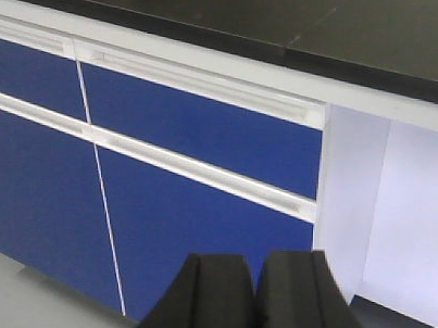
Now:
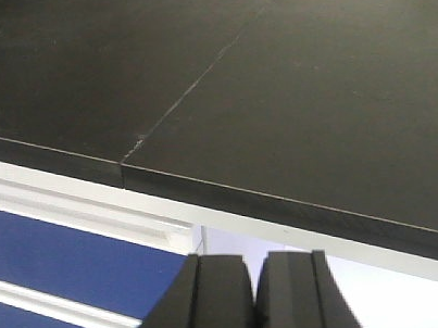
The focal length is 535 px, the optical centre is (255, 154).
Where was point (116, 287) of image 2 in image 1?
[259, 156]
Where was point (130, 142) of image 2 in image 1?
[291, 36]
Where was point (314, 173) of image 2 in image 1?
[424, 62]
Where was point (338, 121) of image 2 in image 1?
out of view
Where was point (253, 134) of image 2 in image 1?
[380, 39]
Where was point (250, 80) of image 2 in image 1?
[377, 10]
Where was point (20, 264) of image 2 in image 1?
[189, 137]
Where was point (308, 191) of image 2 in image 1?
[419, 70]
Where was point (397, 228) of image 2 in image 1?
out of view
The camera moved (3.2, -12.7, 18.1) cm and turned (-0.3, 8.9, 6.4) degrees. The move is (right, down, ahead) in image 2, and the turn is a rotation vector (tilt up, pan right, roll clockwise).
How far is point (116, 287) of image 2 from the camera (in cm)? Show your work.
Match in image 1: (259, 156)
Lens distortion: small
Corrected for the turn = (259, 156) rotated by (0.3, -8.9, -6.4) degrees = (176, 157)
Disparity in y = 157 − 287 = -130 px
Pixels from centre = 157 − 154 = 3 px
Depth = (focal length × move down − pixels from centre × move ahead) ÷ disparity = (535 × (-12.7) − 3 × 18.1) ÷ (-130) = (-6794.5 − 54.3) ÷ (-130) = -6848.8 ÷ (-130) = 52.7 cm
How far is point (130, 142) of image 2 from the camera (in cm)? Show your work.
Match in image 1: (291, 36)
Lens distortion: small
Corrected for the turn = (291, 36) rotated by (0.3, -8.9, -6.4) degrees = (194, 34)
Disparity in y = 34 − 142 = -108 px
Pixels from centre = 34 − 154 = -120 px
Depth = (focal length × move down − pixels from centre × move ahead) ÷ disparity = (535 × (-12.7) − (-120) × 18.1) ÷ (-108) = (-6794.5 − (-2172)) ÷ (-108) = -4622.5 ÷ (-108) = 42.8 cm
